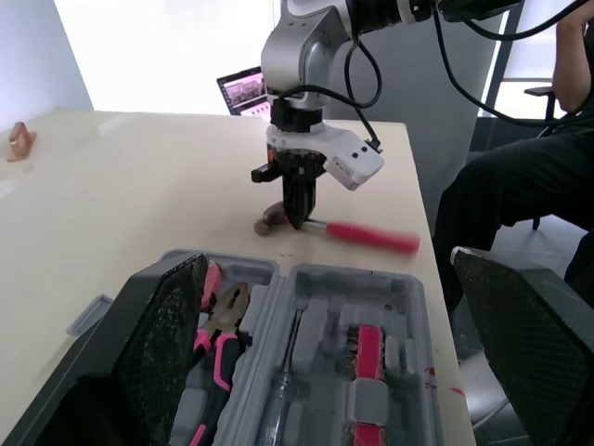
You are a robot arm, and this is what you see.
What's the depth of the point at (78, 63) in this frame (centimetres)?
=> 81.2 centimetres
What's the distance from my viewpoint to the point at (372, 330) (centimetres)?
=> 27.0 centimetres
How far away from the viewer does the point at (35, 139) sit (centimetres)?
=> 68.2 centimetres
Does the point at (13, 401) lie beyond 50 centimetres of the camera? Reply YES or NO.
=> NO
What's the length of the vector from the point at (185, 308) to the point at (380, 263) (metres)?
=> 0.294 metres
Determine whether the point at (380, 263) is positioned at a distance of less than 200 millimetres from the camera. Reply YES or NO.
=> NO
